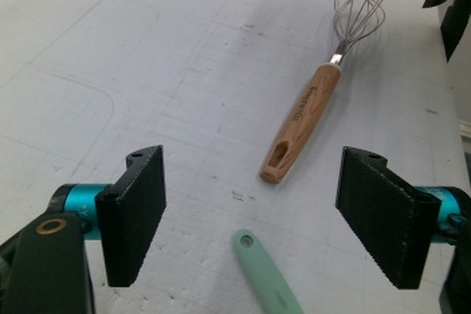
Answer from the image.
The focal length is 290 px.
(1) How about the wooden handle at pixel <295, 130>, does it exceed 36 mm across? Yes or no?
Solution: no
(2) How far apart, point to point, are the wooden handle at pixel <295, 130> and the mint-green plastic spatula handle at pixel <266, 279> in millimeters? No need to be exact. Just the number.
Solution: 104
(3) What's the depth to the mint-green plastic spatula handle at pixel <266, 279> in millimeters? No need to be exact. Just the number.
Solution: 166
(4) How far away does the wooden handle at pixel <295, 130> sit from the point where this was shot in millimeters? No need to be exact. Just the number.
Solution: 213
